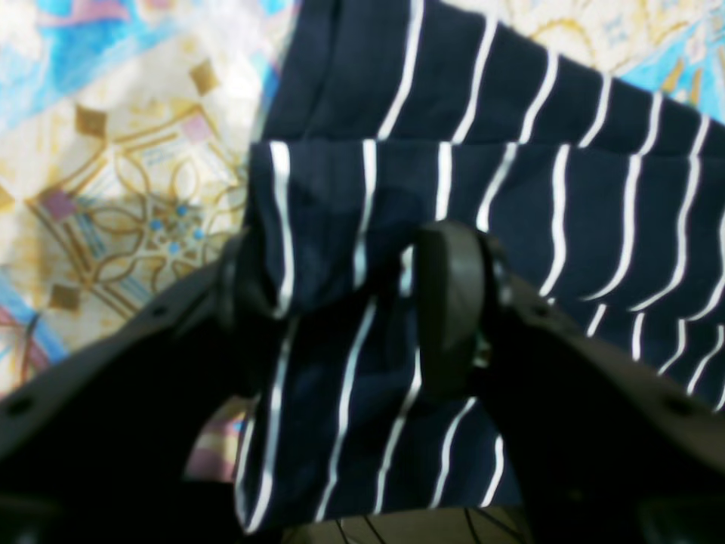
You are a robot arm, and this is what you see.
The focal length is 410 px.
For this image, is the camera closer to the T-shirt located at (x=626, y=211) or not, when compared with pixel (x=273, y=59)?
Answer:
No
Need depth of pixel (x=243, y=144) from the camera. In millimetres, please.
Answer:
Approximately 126 mm.
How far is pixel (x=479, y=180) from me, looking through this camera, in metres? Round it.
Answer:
Roughly 0.13 m.
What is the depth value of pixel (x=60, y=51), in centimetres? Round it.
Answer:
Approximately 11 cm.
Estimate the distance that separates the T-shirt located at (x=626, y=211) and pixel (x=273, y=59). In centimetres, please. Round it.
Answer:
I'd say 13 cm.
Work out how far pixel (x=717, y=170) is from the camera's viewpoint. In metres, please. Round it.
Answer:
Around 0.18 m.
